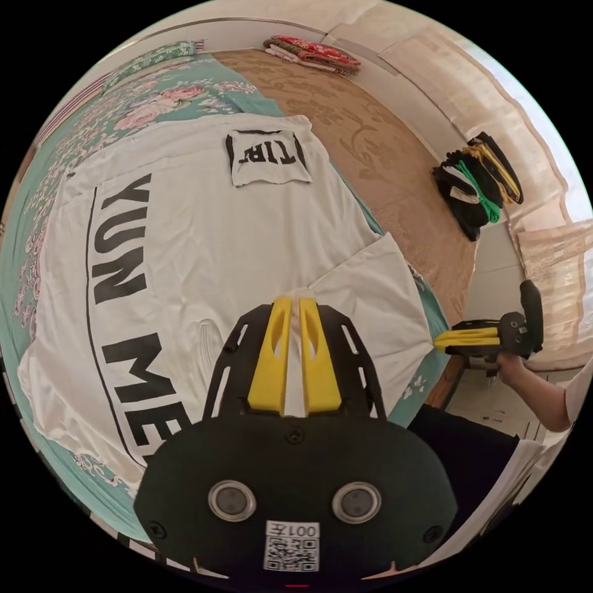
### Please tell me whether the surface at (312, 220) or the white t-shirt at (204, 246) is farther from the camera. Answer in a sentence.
The surface at (312, 220) sits farther back.

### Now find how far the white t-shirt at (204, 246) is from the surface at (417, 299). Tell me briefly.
Around 37.0 cm, point to point.

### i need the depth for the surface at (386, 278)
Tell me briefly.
27.9 cm from the camera.

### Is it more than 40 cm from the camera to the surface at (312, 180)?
no

